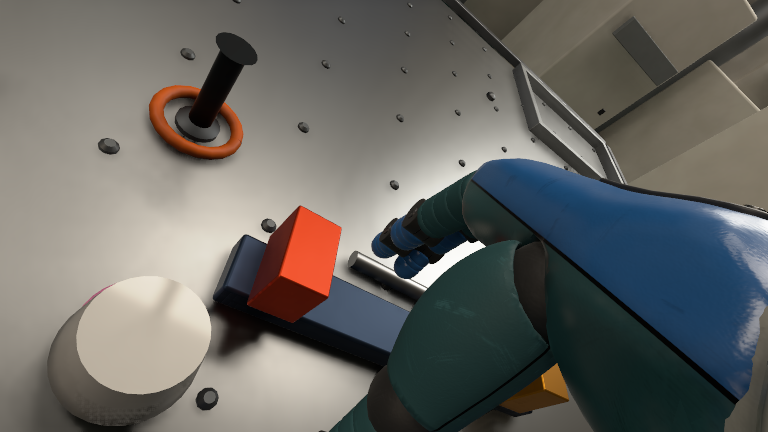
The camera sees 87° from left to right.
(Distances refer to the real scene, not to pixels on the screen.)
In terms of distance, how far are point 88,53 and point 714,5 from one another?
350.0cm

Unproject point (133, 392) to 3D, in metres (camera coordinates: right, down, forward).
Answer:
(-0.193, 0.136, 0.312)

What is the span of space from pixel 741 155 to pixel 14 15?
2.73 meters

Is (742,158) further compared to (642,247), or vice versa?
(742,158)

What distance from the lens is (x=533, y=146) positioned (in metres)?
1.52

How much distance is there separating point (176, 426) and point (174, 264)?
0.17m

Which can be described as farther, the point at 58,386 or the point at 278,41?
the point at 278,41

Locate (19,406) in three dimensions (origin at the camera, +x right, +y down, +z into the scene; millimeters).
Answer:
(-295, 154, 326)

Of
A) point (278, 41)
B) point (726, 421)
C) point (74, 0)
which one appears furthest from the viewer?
point (278, 41)

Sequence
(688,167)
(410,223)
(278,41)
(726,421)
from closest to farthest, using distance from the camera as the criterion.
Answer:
(726,421), (410,223), (278,41), (688,167)

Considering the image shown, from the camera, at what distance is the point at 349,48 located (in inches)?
39.15

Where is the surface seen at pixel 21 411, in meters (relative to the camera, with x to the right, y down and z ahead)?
(-0.292, 0.158, 0.326)

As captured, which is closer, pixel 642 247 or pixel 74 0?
pixel 642 247

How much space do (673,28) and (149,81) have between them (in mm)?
3362

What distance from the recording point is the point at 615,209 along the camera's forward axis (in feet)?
0.24

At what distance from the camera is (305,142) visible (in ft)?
2.34

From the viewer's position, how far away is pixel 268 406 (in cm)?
44.7

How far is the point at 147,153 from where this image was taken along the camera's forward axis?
0.51 m

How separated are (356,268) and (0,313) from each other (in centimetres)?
39.4

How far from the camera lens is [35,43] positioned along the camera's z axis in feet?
1.61

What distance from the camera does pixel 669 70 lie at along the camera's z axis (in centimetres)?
289.3

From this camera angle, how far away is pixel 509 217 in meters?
0.10

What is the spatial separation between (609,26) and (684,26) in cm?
49.1
